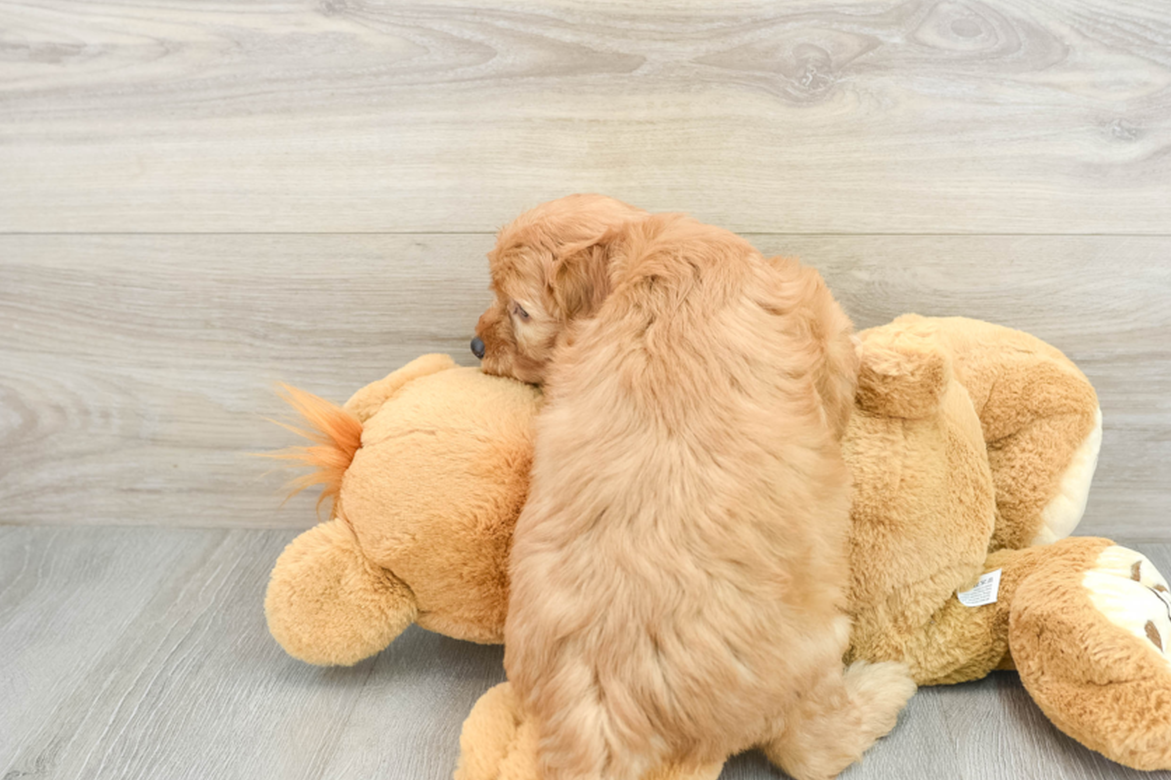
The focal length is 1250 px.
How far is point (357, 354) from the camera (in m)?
0.980
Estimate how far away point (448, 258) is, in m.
0.939
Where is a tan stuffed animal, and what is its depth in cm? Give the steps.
Pixel: (918, 546)
Endpoints: (301, 539), (1163, 581)
Size in the image = √((1163 − 301)² + (581 − 539)²) = 863 px
Actual size ≈ 56.0 cm
Distance from the camera = focal length × actual size ÷ size in the image = 1250 × 56.0 ÷ 863 = 81.1 cm
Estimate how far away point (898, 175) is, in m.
0.902
